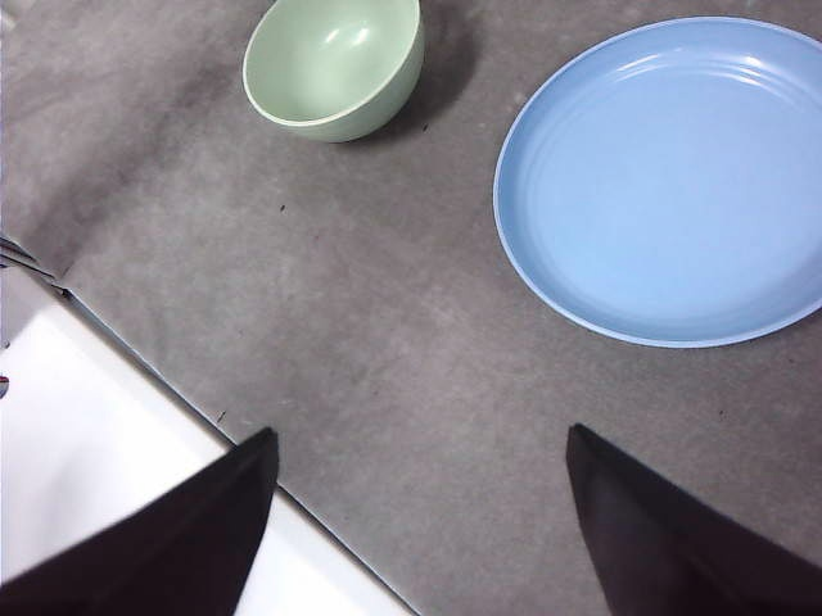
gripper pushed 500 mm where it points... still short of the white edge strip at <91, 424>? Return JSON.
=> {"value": false}
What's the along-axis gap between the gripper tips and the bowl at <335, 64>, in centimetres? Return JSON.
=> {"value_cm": 39.9}
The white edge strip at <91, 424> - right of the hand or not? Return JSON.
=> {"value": false}
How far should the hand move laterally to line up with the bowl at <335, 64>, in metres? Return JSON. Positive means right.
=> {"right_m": -0.068}
